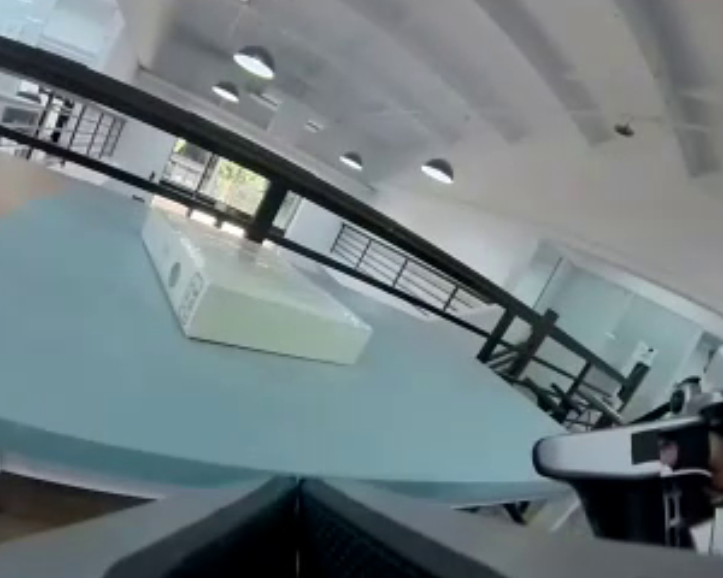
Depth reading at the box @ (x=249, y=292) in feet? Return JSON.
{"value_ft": 1.2}
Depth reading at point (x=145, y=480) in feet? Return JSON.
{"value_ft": 0.6}
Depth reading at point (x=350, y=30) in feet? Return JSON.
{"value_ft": 14.8}
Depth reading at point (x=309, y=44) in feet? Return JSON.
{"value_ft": 16.4}
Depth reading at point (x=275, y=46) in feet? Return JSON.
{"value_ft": 17.1}
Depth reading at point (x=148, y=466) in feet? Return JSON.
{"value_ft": 0.6}
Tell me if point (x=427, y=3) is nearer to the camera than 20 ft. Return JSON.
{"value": true}
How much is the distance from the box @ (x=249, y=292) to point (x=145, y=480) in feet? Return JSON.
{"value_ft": 0.7}
